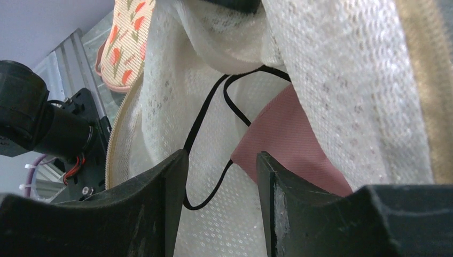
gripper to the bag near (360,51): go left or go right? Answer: right
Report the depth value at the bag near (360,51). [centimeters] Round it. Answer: 5 centimeters
